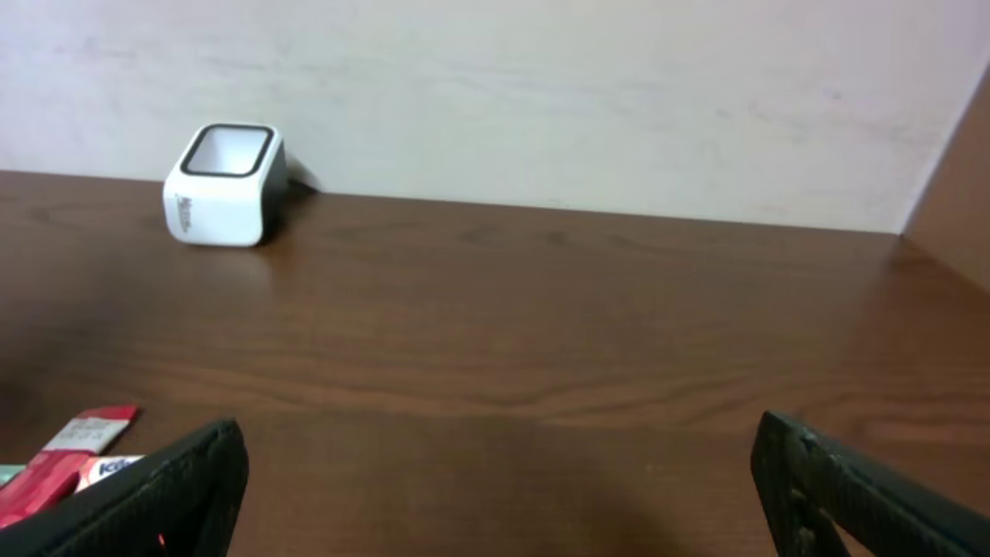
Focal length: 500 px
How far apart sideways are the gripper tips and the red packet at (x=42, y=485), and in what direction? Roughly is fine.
left: 9 inches
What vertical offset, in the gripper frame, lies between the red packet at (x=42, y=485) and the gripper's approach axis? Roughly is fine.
down: 5 inches
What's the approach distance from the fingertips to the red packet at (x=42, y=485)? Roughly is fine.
approximately 4 inches
